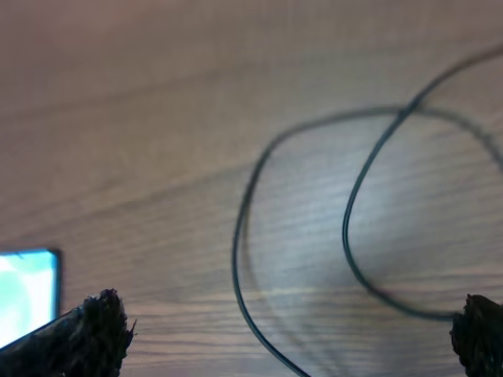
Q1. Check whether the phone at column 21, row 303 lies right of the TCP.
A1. no

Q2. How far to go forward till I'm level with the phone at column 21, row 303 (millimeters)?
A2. The approach-axis offset between the TCP and the phone at column 21, row 303 is 174mm.

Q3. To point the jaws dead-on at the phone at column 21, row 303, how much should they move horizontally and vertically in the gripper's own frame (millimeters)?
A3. In the gripper's own frame, pointing the fingers straight at the phone at column 21, row 303 calls for a shift of 267mm left and 164mm down.

